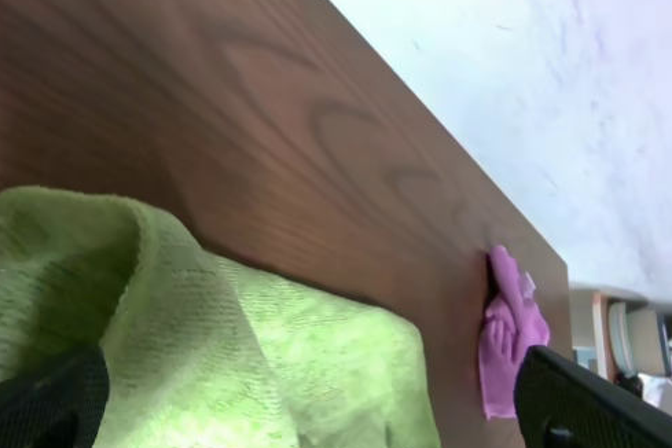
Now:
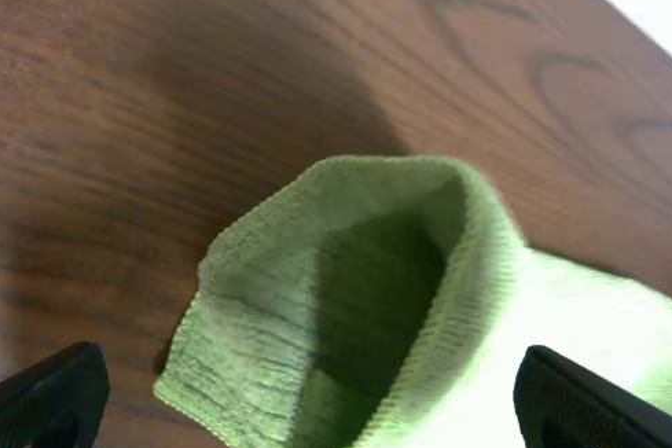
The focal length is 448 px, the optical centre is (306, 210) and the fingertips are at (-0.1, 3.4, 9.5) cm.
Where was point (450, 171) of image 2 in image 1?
[129, 212]
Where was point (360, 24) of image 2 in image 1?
[131, 47]
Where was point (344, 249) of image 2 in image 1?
[70, 279]
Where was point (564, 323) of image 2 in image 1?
[306, 347]
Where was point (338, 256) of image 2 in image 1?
[62, 286]
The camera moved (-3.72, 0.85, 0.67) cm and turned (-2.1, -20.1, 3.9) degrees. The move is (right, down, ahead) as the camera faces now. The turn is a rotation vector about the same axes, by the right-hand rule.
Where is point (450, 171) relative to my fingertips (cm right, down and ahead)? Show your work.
Match in image 1: (129, 212)
Lens distortion: small
With the camera's turn undone = (129, 212) rotated by (2.1, 20.1, -3.9) degrees = (294, 202)
Shift in x = 294 - 450 = -156 px
Pixels from centre = 294 - 306 = -12 px
Depth = (focal length · move right - pixels from centre · move ahead) / shift = (448 · (-3.72) - (-12) · 0.67) / (-156) = (-1666.56 - (-8.04)) / (-156) = -1658.52 / (-156) = 10.6 cm
Right of the camera = (x - centre x) · depth / focal length = (450 - 306) · 10.6 / 448 = 3.4 cm
Down from the camera = (y - centre y) · depth / focal length = (171 - 210) · 10.6 / 448 = -0.9 cm
From the fingertips = (right, down, depth) - fingertips = (3.4, -0.9, 10.6) - (-0.1, 3.4, 9.5) = (3.5, -4.3, 1.1) cm
Is that point where the fingertips would close? no
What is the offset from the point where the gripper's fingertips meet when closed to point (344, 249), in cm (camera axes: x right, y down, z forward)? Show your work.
Match in image 1: (70, 279)
Lens distortion: small
With the camera's turn undone = (70, 279) rotated by (2.1, 20.1, -3.9) degrees = (250, 265)
Shift in x = 250 - 344 = -94 px
Pixels from centre = 250 - 306 = -56 px
Depth = (focal length · move right - pixels from centre · move ahead) / shift = (448 · (-3.72) - (-56) · 0.67) / (-94) = (-1666.56 - (-37.52)) / (-94) = -1629.04 / (-94) = 17.3 cm
Right of the camera = (x - centre x) · depth / focal length = (344 - 306) · 17.3 / 448 = 1.5 cm
Down from the camera = (y - centre y) · depth / focal length = (249 - 210) · 17.3 / 448 = 1.5 cm
From the fingertips = (right, down, depth) - fingertips = (1.5, 1.5, 17.3) - (-0.1, 3.4, 9.5) = (1.6, -1.9, 7.8) cm
Is that point where the fingertips would close? no
